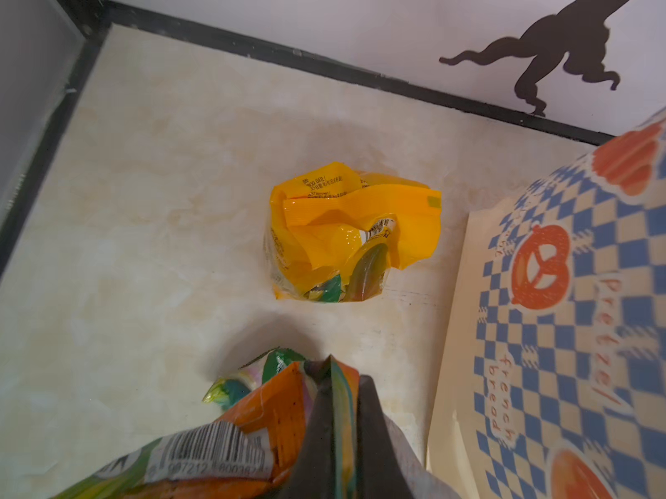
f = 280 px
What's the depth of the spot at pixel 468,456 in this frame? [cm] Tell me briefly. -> 20.6 centimetres or so.
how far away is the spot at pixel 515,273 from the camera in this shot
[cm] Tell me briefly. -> 19.0 centimetres or so.
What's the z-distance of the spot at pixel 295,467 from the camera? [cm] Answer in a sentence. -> It's 6.4 centimetres away.
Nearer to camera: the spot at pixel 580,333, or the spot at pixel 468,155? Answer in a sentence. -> Pretty sure it's the spot at pixel 580,333.
